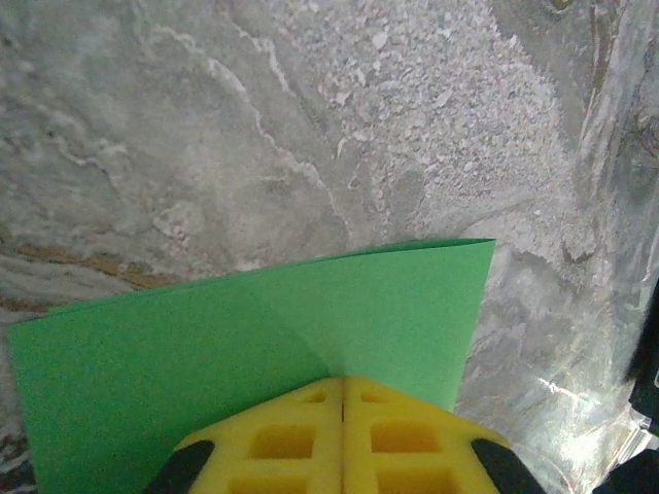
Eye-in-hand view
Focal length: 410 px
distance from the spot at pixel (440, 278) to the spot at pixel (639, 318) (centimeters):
27.2
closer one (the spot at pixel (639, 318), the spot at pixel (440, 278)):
spot at pixel (440, 278)
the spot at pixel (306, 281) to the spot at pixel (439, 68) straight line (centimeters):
5.4
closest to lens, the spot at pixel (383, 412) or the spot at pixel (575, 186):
spot at pixel (383, 412)
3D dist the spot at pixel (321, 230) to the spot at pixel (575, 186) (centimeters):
12.0
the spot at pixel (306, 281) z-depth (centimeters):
7.7
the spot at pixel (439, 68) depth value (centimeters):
8.7
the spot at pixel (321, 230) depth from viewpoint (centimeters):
7.8
